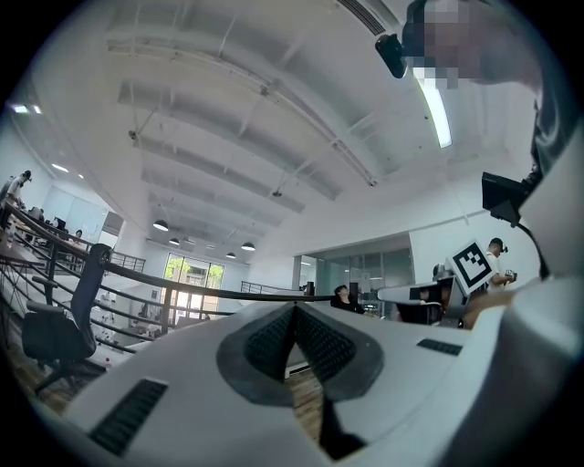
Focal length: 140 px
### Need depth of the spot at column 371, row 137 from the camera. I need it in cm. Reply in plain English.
From where the picture was taken, the spot at column 371, row 137 is about 186cm away.

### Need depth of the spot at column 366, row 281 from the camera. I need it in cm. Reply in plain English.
From where the picture was taken, the spot at column 366, row 281 is about 427cm away.

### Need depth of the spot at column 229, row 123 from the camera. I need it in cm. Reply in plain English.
From where the picture was taken, the spot at column 229, row 123 is about 206cm away.

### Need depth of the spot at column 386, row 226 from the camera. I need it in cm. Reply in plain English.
From where the picture was taken, the spot at column 386, row 226 is about 242cm away.

